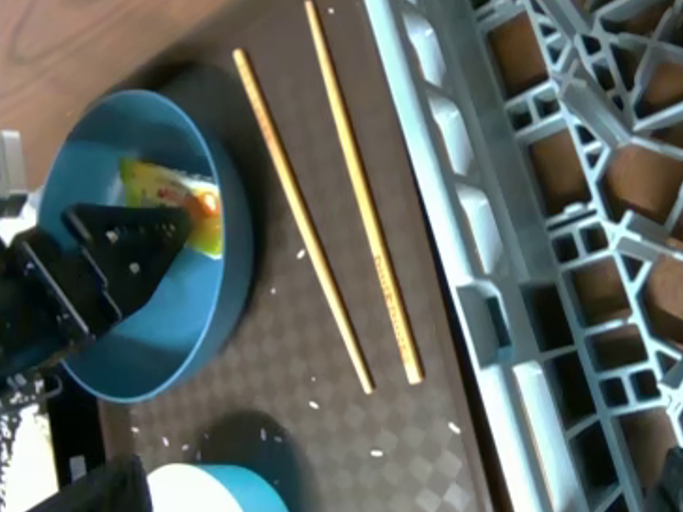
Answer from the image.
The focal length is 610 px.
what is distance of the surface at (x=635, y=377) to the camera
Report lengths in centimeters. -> 25.0
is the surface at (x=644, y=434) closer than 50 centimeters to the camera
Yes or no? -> yes
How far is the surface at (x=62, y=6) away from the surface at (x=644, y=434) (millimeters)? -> 564
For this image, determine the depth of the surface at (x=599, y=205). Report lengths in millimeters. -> 259
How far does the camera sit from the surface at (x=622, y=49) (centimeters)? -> 26.3
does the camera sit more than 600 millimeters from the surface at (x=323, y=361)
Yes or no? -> no
